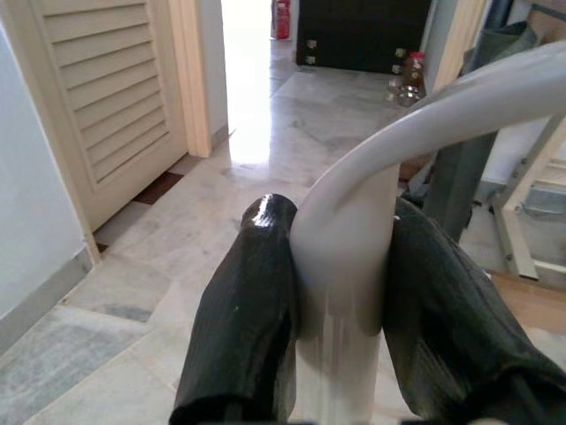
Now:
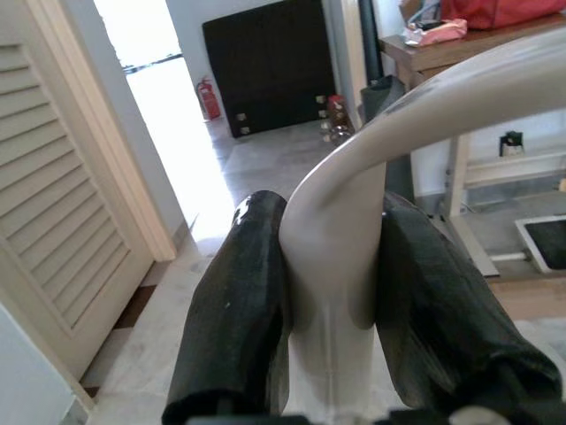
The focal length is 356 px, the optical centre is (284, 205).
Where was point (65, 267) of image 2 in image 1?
[106, 122]
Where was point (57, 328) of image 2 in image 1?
[84, 177]
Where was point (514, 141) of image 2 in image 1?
out of view
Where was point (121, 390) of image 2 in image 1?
[128, 255]
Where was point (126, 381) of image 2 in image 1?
[134, 249]
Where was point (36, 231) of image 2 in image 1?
[89, 73]
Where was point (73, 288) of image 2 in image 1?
[108, 145]
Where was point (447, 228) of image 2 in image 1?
[493, 222]
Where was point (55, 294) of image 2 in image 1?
[90, 143]
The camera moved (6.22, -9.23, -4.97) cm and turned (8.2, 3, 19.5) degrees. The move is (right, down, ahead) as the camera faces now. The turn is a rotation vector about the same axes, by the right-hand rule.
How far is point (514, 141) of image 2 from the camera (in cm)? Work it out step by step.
Match in image 1: out of view, so can't triangulate
Depth by eye ≈ 126.9 cm
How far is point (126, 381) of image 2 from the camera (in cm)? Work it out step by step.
Match in image 1: (134, 249)
Lens distortion: small
Corrected for the turn = (134, 249) rotated by (-8.2, -3, -19.5) degrees = (139, 357)
Shift in y = 357 - 381 = -24 px
Pixels from centre = 357 - 205 = 152 px
Depth = (focal length * move down - pixels from centre * move ahead) / shift = (356 * (-9.23) - 152 * (-4.97)) / (-24) = (-3285.88 - (-755.44)) / (-24) = -2530.44 / (-24) = 105.4 cm
